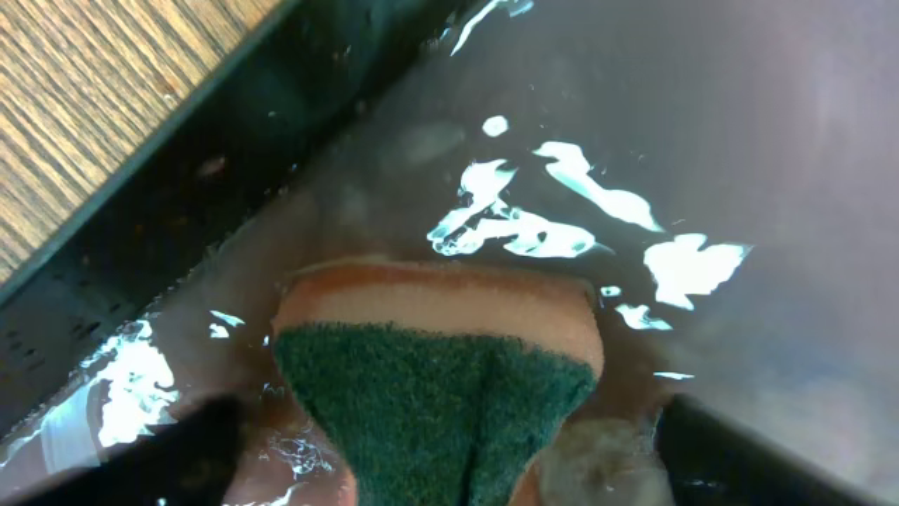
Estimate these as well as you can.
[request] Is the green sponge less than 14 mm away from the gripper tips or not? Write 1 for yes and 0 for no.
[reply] 0
